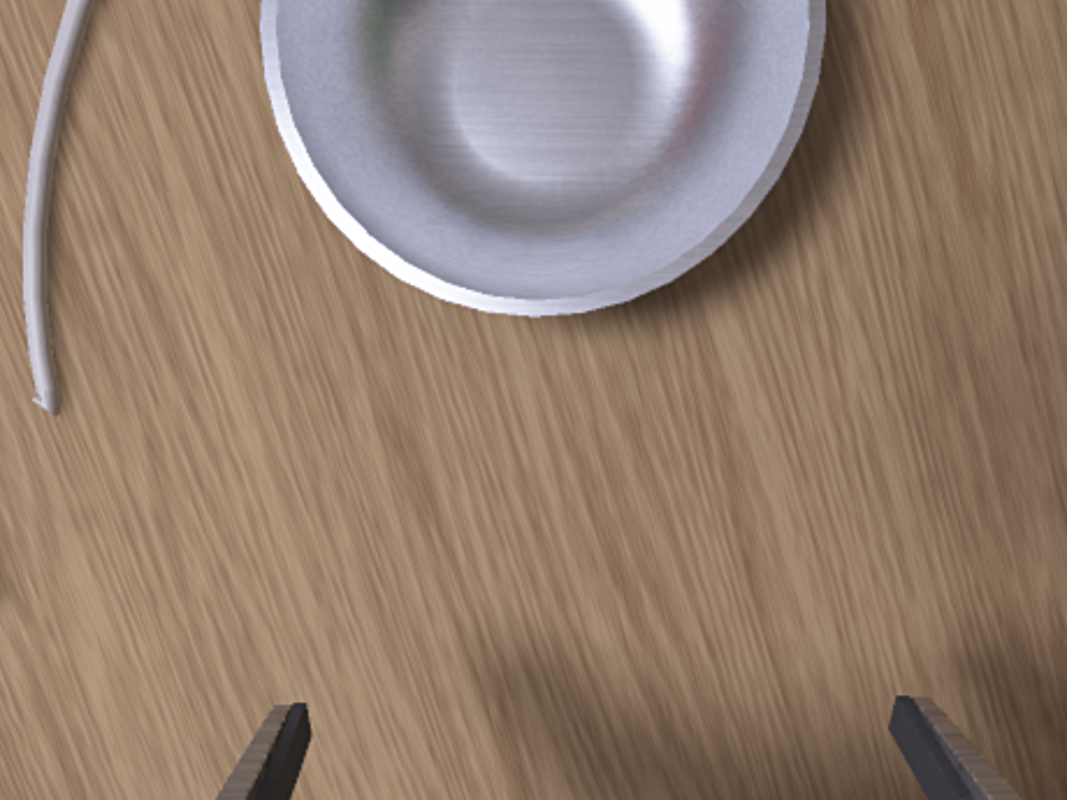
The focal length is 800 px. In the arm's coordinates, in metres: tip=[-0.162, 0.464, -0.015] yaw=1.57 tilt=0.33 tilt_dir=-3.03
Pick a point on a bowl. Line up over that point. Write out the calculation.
Bowl: pixel (541, 93)
Where the gripper would land: (589, 614)
Offset right in the picture ≈ -0.010 m
Offset up in the picture ≈ 0.119 m
Picture right, in the arm's axes = (cos(yaw), sin(yaw)) = (cos(1.57), sin(1.57)) = (0.001, 1.000)
Picture up, in the arm's axes = (-sin(yaw), cos(yaw)) = (-1.000, 0.001)
Move = offset right × picture right + offset up × picture up = -0.010 × (0.001, 1.000) + 0.119 × (-1.000, 0.001) = (-0.119, -0.010) m
New position = tip + move = (-0.162, 0.464) + (-0.119, -0.010) = (-0.281, 0.454) m
Length of the move = √((-0.119)² + (-0.010)²) = 0.119 m
Lined up before the move (within 0.02 m)? 0.119 ≥ 0.02, so no
